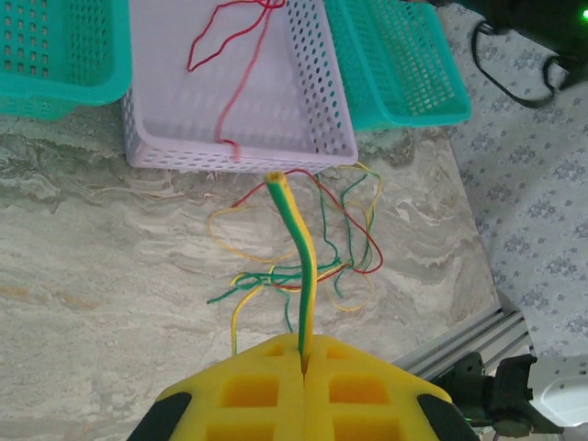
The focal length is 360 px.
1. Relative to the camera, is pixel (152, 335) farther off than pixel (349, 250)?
No
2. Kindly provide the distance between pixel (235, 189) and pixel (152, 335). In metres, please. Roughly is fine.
0.18 m
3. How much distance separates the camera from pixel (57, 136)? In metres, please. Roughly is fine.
0.32 m
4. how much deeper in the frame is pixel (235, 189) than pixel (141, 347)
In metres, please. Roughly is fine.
0.10 m
